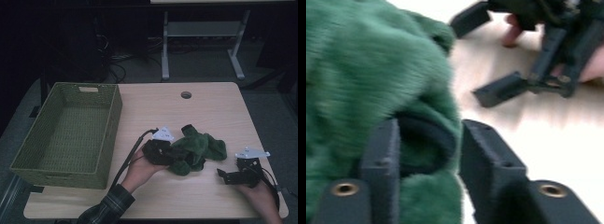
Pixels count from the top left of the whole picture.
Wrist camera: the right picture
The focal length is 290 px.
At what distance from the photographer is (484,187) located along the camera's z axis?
8.3cm

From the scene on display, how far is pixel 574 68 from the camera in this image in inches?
8.79

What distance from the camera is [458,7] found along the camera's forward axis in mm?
355

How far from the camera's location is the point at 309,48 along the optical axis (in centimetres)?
12.0

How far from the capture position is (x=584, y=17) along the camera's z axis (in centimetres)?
23.2

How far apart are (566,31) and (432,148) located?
0.553 feet

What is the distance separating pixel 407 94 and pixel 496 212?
0.06 m

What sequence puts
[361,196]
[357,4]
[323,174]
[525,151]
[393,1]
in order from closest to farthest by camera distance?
[361,196] → [323,174] → [357,4] → [525,151] → [393,1]

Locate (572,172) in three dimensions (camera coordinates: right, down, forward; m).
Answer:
(0.093, 0.049, 0.247)

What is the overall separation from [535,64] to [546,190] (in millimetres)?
176

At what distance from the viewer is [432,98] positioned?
13.2 centimetres

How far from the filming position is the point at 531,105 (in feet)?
0.93

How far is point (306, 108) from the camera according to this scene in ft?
0.43

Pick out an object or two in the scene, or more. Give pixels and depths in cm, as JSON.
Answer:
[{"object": "plush", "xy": [342, 67], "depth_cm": 12.2}, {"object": "black cuff", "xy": [429, 144], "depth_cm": 12.7}]

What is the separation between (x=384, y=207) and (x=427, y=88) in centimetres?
6.7

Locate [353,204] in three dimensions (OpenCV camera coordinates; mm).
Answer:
(-22, 21, 60)

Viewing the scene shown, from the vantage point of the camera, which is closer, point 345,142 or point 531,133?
point 345,142
